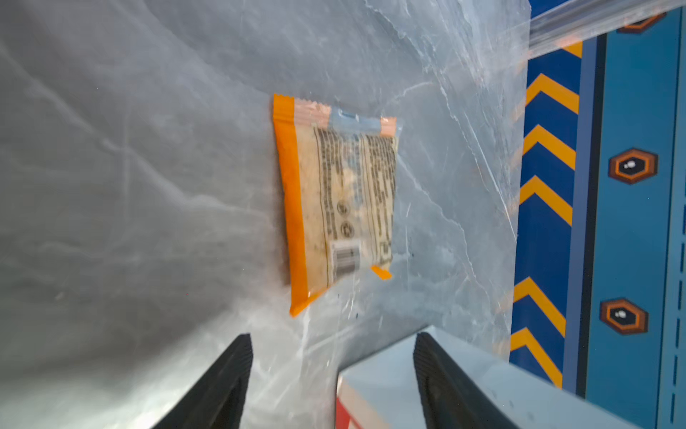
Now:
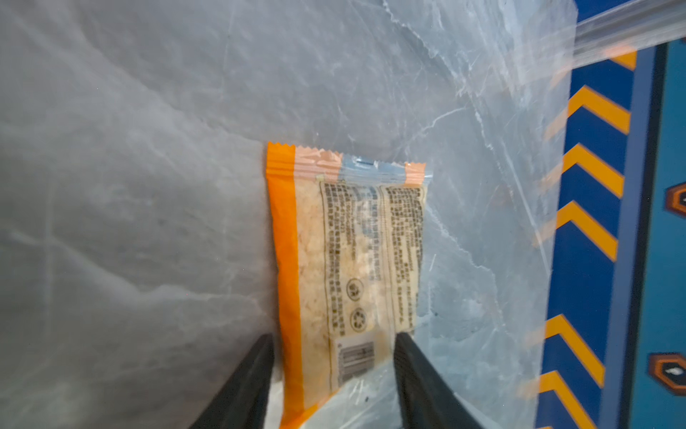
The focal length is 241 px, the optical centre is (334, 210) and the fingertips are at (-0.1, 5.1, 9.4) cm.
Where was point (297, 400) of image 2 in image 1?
[302, 288]
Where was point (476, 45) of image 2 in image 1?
[438, 30]
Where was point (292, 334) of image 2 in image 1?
[297, 238]
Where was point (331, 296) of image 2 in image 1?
[325, 211]
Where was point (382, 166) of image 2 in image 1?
[362, 119]
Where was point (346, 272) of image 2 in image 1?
[336, 195]
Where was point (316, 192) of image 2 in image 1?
[311, 134]
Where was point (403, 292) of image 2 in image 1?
[381, 212]
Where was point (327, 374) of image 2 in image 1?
[324, 269]
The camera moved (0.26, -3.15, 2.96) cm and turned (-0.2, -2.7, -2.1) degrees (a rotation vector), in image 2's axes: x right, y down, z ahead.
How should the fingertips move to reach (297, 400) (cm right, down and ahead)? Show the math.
Same point in image 1: (302, 288)
Lens distortion: small
Without the rotation = (302, 288) rotated by (0.2, 2.7, 2.1) degrees = (311, 286)
Parallax in y = 286 − 400 = -114 px
Pixels from centre = 286 − 210 = 76 px
Depth = (focal length × move down − pixels from centre × move ahead) / parallax = (241 × (-3.15) − 76 × 2.96) / (-114) = (-759.15 − 224.96) / (-114) = -984.11 / (-114) = 8.6 cm
Right of the camera ≈ -1.3 cm
Down from the camera ≈ 6.4 cm
Offset = (right, down, depth) − fingertips = (-1.3, 6.4, 8.6) − (-0.1, 5.1, 9.4) = (-1.2, 1.3, -0.8) cm
Between the fingers? yes
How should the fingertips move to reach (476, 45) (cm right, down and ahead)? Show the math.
Same point in image 1: (438, 30)
Lens distortion: small
Without the rotation = (438, 30) rotated by (0.2, 2.7, 2.1) degrees = (459, 29)
Parallax in x = 459 − 476 = -17 px
Pixels from centre = 459 − 334 = 125 px
Depth = (focal length × move right − pixels from centre × move ahead) / parallax = (241 × 0.26 − 125 × 2.96) / (-17) = (62.66 − 370) / (-17) = -307.34 / (-17) = 18.1 cm
Right of the camera ≈ 10.7 cm
Down from the camera ≈ -11.7 cm
Offset = (right, down, depth) − fingertips = (10.7, -11.7, 18.1) − (-0.1, 5.1, 9.4) = (10.8, -16.8, 8.7) cm
Between the fingers? no
